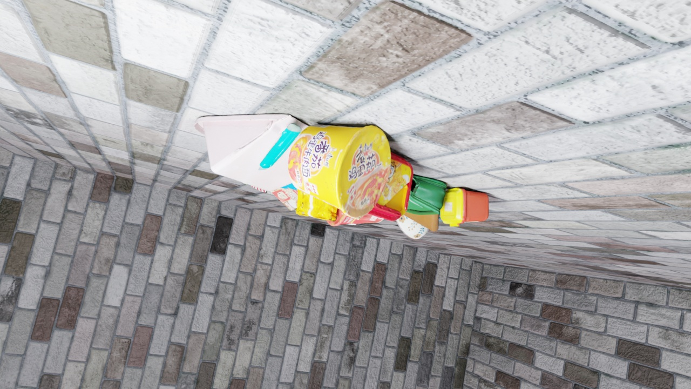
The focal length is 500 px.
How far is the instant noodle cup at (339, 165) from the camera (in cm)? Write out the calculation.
Edges: (288, 169), (390, 169)
True size across the view ~ 15.6 cm
Apparent size = 390 - 288 = 102 px
Distance = focal length * true size / apparent size = 500 * 15.6 / 102 = 76.5 cm
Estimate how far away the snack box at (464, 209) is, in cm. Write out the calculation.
Edges: (440, 210), (488, 210)
True size across the view ~ 10.4 cm
Apparent size = 488 - 440 = 48 px
Distance = focal length * true size / apparent size = 500 * 10.4 / 48 = 108.3 cm
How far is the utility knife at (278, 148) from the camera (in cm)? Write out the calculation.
Edges: (296, 124), (263, 168)
True size across the view ~ 9.1 cm
Apparent size = sqrt((296 - 263)**2 + (168 - 124)**2) = 55 px
Distance = focal length * true size / apparent size = 500 * 9.1 / 55 = 82.7 cm
